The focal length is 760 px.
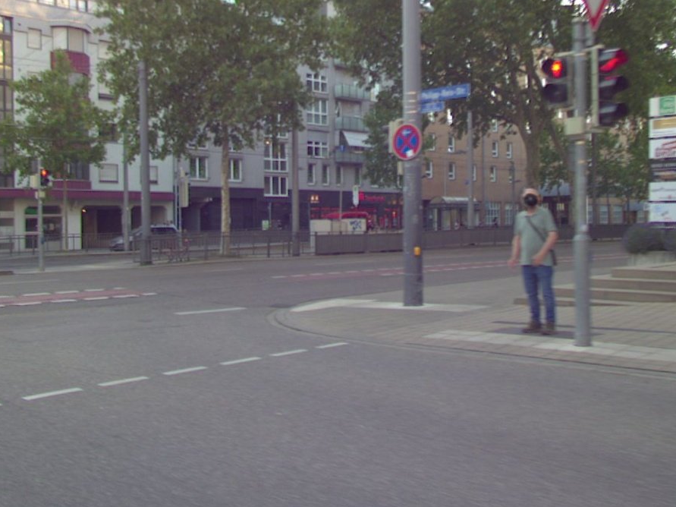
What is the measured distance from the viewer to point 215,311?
14095mm

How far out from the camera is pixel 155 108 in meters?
27.3

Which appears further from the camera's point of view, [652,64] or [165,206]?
[165,206]

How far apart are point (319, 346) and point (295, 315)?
3719 millimetres

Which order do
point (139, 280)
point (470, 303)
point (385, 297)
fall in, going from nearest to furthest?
1. point (470, 303)
2. point (385, 297)
3. point (139, 280)

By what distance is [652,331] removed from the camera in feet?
30.8

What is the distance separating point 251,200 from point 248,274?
3940cm

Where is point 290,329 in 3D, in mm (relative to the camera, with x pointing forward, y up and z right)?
(11123, -1085, -697)

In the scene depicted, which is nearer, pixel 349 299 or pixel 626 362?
pixel 626 362

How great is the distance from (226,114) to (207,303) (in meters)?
10.7

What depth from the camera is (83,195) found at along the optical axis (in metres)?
48.8

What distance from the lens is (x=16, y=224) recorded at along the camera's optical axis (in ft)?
154

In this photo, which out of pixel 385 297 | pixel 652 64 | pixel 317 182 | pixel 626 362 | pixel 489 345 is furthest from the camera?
pixel 317 182

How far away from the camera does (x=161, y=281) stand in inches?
767

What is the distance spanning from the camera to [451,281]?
20.2 metres

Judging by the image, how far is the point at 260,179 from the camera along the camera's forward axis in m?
61.2

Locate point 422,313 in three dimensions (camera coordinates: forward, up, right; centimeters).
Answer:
(1246, -95, 137)

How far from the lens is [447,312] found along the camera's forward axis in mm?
12344

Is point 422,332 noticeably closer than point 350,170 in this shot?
Yes

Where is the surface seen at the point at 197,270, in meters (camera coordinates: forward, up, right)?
(24.34, -0.53, -4.56)

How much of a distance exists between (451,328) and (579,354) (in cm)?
260

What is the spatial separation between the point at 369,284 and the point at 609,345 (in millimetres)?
11167

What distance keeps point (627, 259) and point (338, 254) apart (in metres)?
14.4
